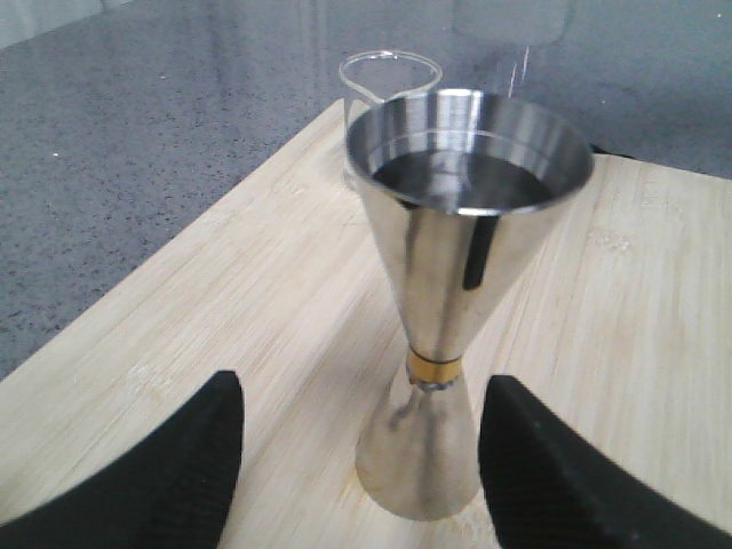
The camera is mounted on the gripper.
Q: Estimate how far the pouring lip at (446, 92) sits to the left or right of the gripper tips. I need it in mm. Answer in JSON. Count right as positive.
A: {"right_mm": 20}
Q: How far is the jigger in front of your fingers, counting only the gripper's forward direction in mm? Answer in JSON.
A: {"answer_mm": 29}
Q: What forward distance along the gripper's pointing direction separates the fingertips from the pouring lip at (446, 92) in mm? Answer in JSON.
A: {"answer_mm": 38}
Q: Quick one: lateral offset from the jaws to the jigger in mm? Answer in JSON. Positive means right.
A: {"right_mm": 24}
